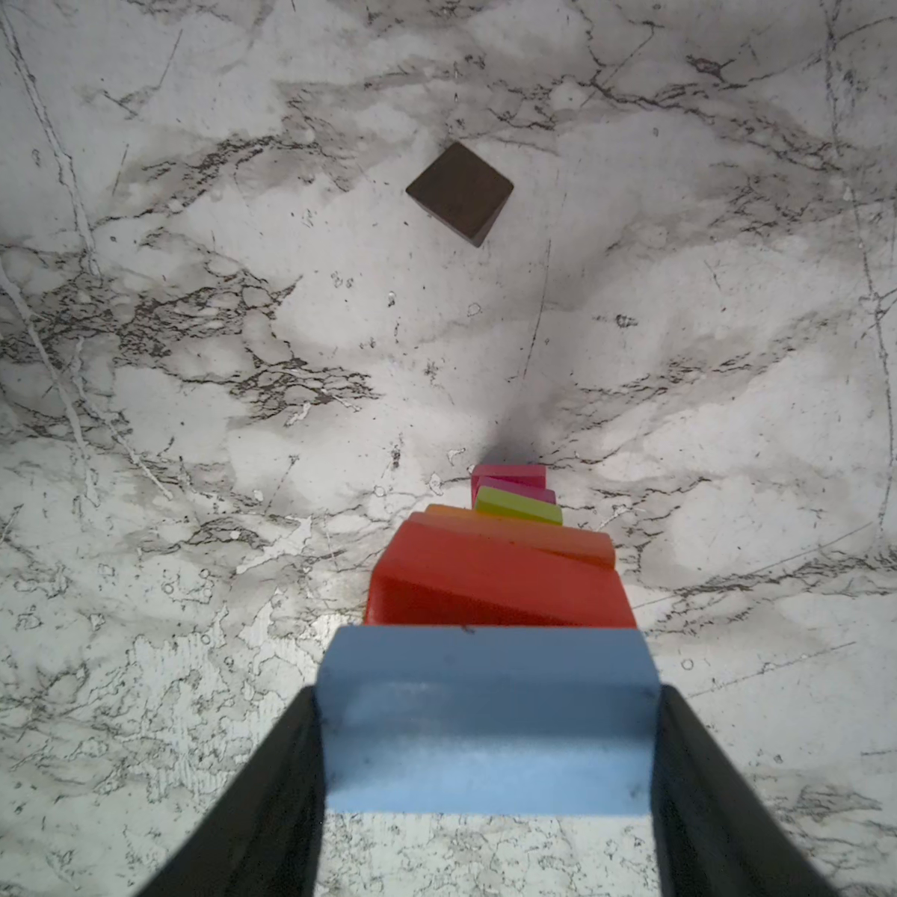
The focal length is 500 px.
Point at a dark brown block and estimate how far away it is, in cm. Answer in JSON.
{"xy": [462, 191], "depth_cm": 19.0}
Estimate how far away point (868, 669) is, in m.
0.232
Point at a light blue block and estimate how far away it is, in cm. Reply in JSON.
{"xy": [507, 720], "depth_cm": 8.4}
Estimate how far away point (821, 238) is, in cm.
19.8
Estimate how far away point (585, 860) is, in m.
0.265
